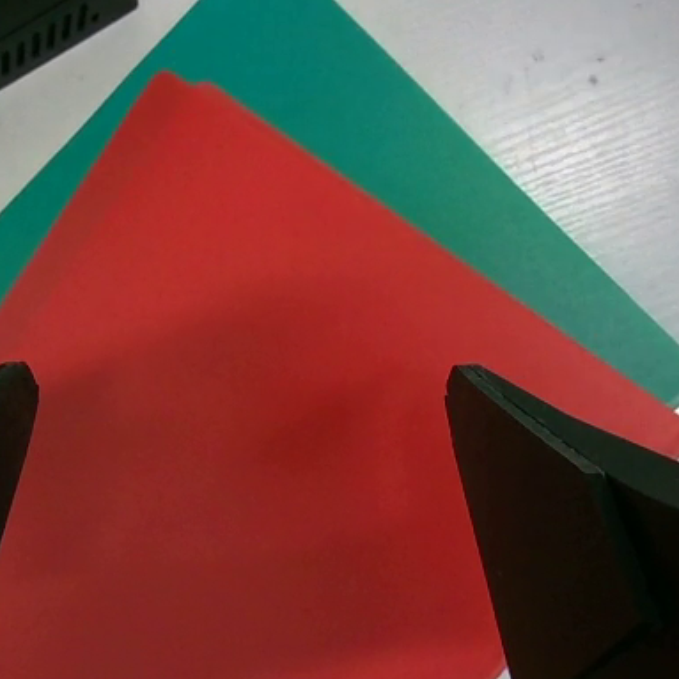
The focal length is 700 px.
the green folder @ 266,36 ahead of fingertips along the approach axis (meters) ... 0.135
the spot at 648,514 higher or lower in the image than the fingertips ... lower
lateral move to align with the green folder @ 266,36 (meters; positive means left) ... -0.006
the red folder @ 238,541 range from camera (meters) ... 0.224
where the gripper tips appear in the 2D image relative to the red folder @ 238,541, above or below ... above
